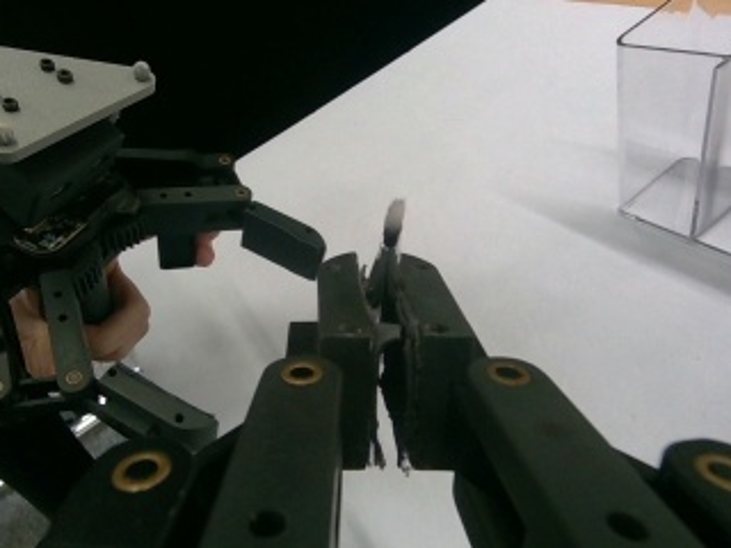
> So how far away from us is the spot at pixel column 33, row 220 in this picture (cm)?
16.2 centimetres
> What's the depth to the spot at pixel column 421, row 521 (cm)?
21.6 centimetres
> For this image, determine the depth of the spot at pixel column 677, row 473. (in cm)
5.8 centimetres
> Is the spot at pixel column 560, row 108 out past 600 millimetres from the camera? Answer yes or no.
No
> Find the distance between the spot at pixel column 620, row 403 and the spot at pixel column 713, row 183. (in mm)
106 millimetres
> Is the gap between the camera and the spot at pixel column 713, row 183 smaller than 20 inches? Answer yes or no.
Yes
